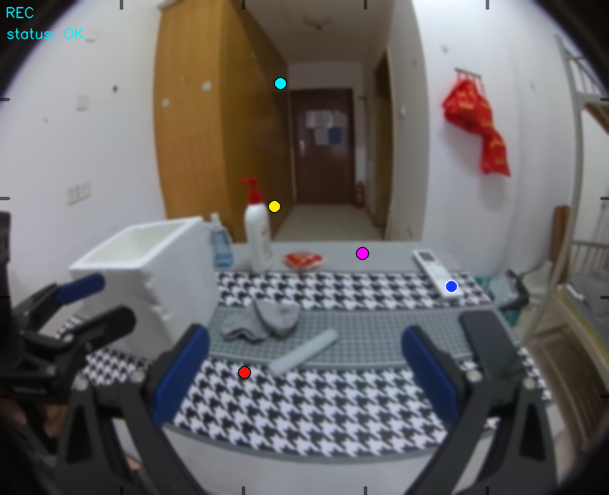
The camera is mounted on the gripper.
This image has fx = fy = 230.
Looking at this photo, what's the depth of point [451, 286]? 0.376 metres
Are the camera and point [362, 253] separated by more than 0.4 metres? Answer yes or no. Yes
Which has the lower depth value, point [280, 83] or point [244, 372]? Point [244, 372]
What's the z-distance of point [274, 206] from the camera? 2.665 metres
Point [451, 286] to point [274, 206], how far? 2.466 metres
